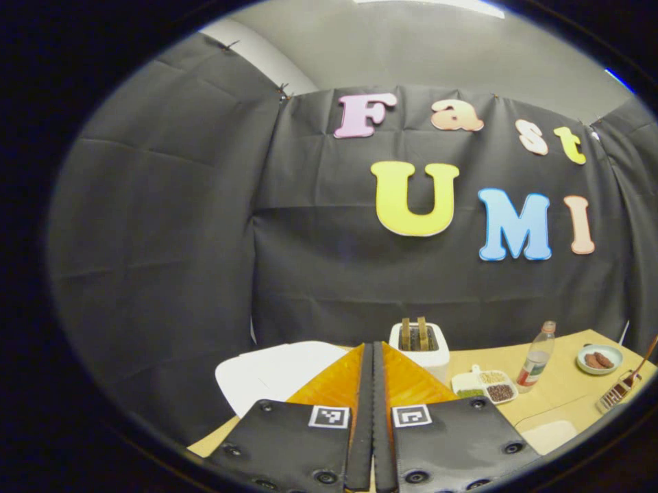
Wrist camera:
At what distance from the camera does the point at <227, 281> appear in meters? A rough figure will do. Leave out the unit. 0.83
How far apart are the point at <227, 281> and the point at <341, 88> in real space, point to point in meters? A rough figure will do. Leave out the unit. 1.28
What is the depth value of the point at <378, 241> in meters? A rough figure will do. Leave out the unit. 0.79
